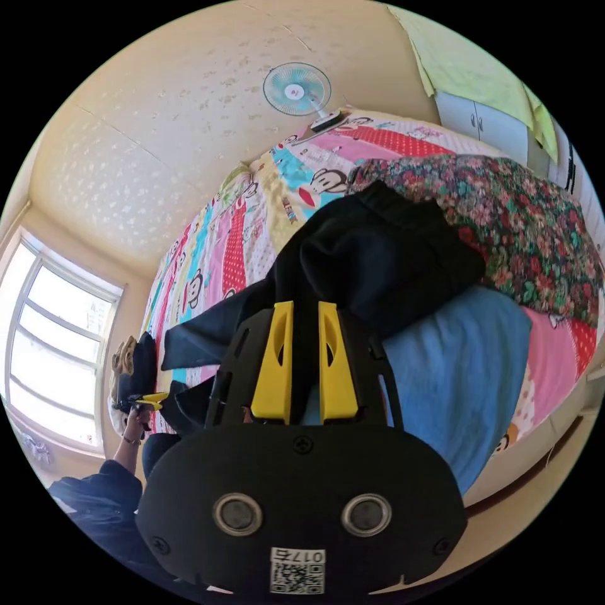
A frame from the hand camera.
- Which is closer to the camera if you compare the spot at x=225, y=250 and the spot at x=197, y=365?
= spot at x=197, y=365
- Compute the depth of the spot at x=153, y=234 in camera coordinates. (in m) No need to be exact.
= 1.21
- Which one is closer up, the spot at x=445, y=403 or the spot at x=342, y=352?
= spot at x=342, y=352
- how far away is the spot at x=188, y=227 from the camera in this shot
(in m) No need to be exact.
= 1.20
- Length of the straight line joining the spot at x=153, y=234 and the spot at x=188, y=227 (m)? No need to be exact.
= 0.44
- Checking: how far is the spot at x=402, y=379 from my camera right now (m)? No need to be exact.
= 0.16
